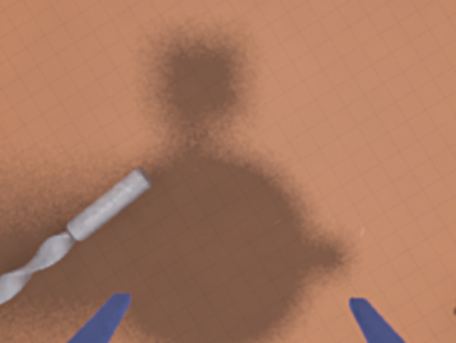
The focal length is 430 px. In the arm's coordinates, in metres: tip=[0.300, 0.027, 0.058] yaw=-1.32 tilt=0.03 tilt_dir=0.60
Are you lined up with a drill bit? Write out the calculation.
Drill bit: at (76, 231)
Where the gripper would land: (240, 253)
Gap right in the image ~ -0.063 m
Gap up in the image ~ 0.010 m
Image right, in the arm's axes = (cos(yaw), sin(yaw)) = (cos(-1.32), sin(-1.32)) = (0.248, -0.969)
Image up, in the arm's axes = (-sin(yaw), cos(yaw)) = (0.969, 0.248)
Move = gap right * image right + gap up * image up = -0.063 * (0.248, -0.969) + 0.010 * (0.969, 0.248) = (-0.006, 0.064) m
Target = tip + move = (0.300, 0.027) + (-0.006, 0.064) = (0.294, 0.091) m
Distance to move = sqrt((-0.006)**2 + 0.064**2) = 0.064 m
Lined up (within 0.02 m)? 0.064 >= 0.02, so no
